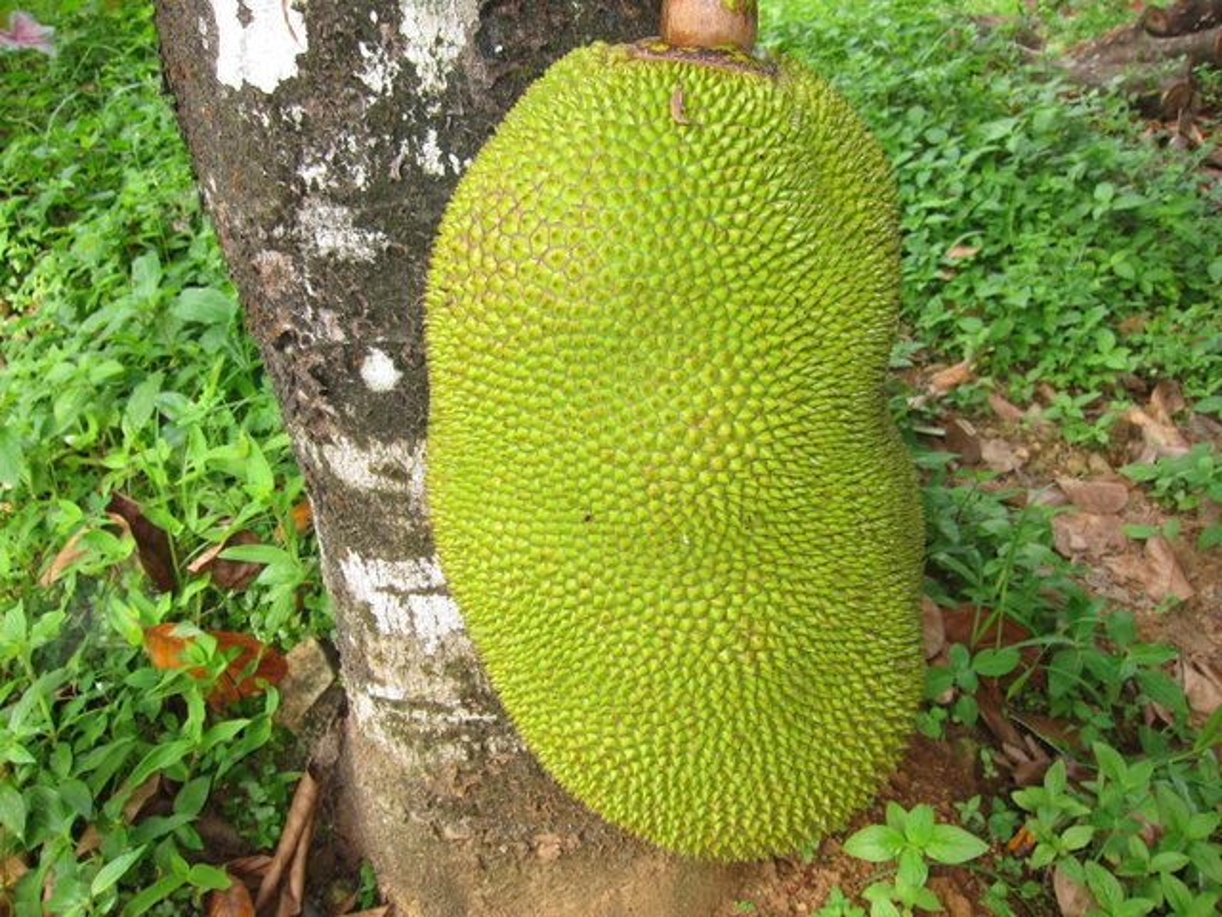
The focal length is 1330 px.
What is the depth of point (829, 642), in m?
0.755
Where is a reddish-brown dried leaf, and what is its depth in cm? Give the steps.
Location: (233, 673)
Edge pixels: (146, 642), (283, 677)
Span in the image = √((283 − 146)² + (677 − 642)²) = 141 px
Actual span ≈ 11.6 cm
Distance from the camera = focal length × actual span ÷ span in the image = 1330 × 11.6 ÷ 141 = 109.4 cm
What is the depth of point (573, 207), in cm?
70.0
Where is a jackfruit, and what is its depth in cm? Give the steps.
Location: (678, 446)
Edge pixels: (638, 44), (724, 858)
Span in the image = √((724 − 638)² + (858 − 44)²) = 819 px
Actual span ≈ 44.8 cm
Distance from the camera = focal length × actual span ÷ span in the image = 1330 × 44.8 ÷ 819 = 72.8 cm
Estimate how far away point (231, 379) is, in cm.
132.8
